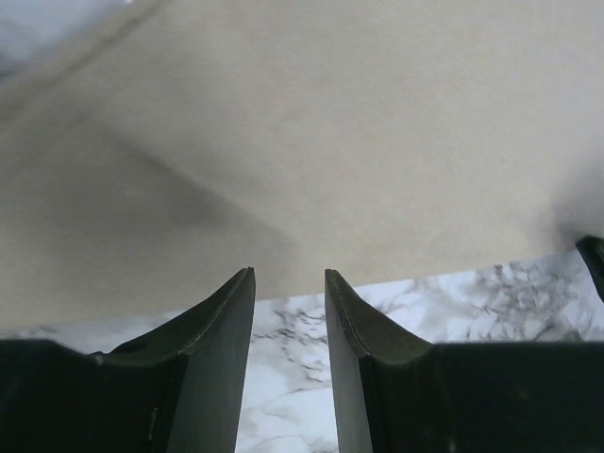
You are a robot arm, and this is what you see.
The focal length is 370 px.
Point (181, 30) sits 12.7 centimeters from the camera.
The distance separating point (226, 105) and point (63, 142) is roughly 5.9 centimeters.
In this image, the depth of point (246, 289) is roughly 12.7 centimeters.
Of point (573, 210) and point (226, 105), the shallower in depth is point (226, 105).
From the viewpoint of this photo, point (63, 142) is 12.5 centimeters away.
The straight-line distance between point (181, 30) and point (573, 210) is 35.4 centimeters.
